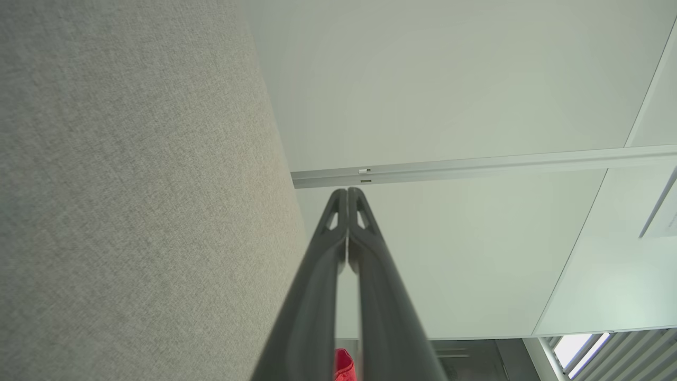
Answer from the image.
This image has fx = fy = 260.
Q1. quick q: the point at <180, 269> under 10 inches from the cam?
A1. yes

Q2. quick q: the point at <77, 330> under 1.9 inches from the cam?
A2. no

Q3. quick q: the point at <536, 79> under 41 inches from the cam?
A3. yes

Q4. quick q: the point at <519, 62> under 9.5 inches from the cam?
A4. no

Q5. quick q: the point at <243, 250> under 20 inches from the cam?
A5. yes

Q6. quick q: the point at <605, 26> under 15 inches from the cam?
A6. no

